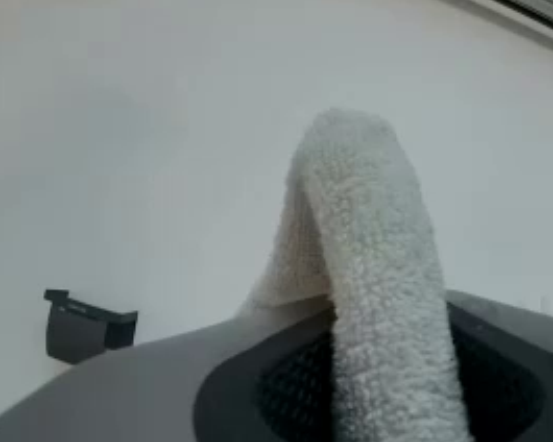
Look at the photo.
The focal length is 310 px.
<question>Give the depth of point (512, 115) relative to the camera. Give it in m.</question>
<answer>0.999 meters</answer>
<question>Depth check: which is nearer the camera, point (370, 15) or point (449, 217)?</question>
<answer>point (449, 217)</answer>
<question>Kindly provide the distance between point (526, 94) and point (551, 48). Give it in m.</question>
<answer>0.587 meters</answer>
